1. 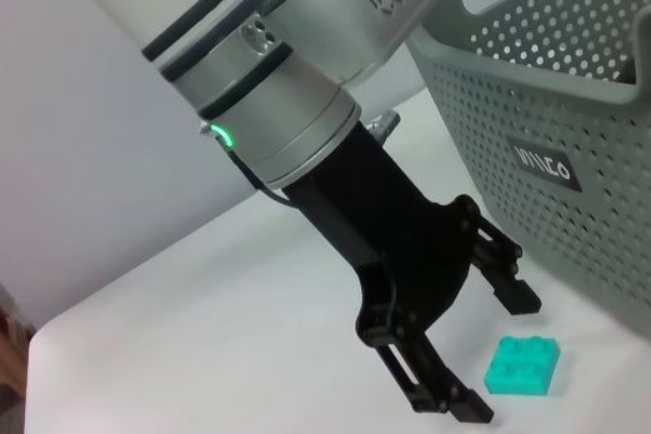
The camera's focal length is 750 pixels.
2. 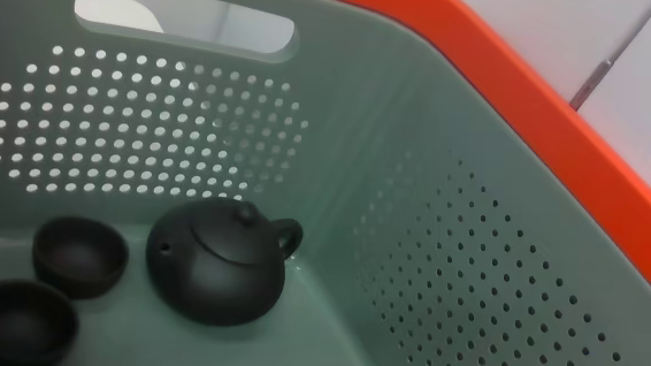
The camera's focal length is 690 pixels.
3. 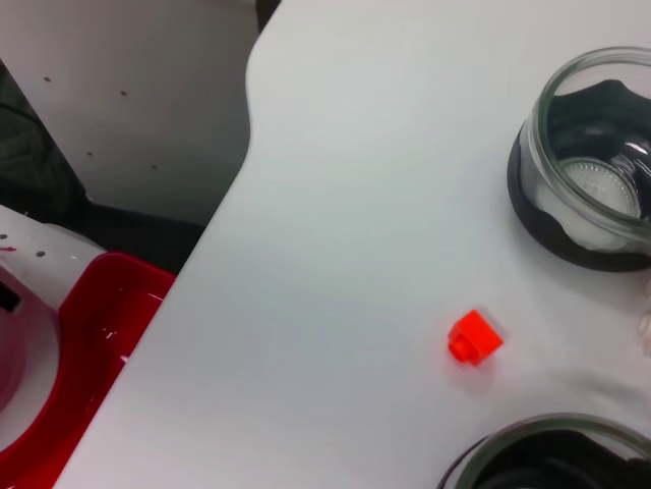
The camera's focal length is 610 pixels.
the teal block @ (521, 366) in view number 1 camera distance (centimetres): 38.2
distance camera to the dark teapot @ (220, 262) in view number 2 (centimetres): 37.2
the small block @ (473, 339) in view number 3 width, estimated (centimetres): 1.8
